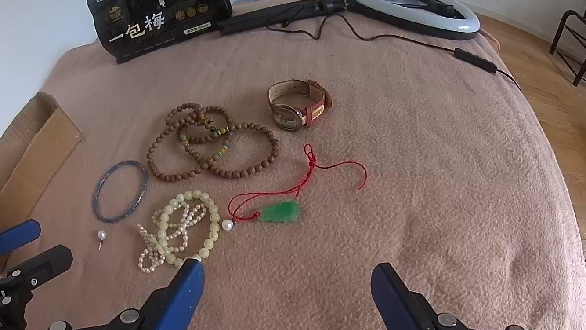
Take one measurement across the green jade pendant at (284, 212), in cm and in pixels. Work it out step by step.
Real size ≈ 3.0 cm
Edge pixels: (259, 212), (299, 212)
Apparent size = 299 − 259 = 40 px
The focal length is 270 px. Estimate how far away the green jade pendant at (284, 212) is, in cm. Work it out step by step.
Distance = focal length × real size ÷ apparent size = 270 × 3.0 ÷ 40 = 20.2 cm
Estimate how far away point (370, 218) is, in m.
0.20
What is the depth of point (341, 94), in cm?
26.6
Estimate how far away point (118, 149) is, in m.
0.27
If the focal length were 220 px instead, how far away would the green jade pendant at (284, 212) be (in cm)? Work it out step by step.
Distance = focal length × real size ÷ apparent size = 220 × 3.0 ÷ 40 = 16.5 cm
